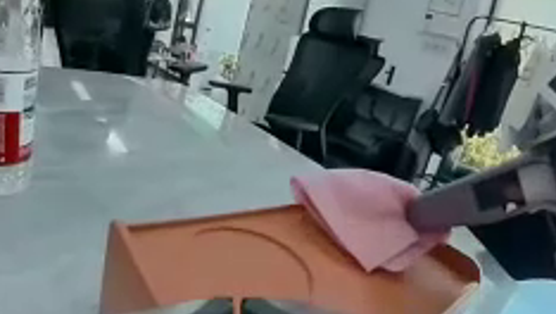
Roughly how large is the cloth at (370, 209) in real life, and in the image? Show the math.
Real size ≈ 9.5 cm
Endpoints: (332, 169), (418, 260)
Size in pixels = √((418 - 332)² + (260 - 169)²) = 125 px
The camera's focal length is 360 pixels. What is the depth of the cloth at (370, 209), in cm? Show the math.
Depth = focal length × real size / size in pixels = 360 × 9.5 / 125 = 27.4 cm
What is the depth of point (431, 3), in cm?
277.9
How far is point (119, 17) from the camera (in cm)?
121.0
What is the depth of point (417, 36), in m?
2.901
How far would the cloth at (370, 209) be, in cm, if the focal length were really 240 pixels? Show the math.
Depth = focal length × real size / size in pixels = 240 × 9.5 / 125 = 18.2 cm
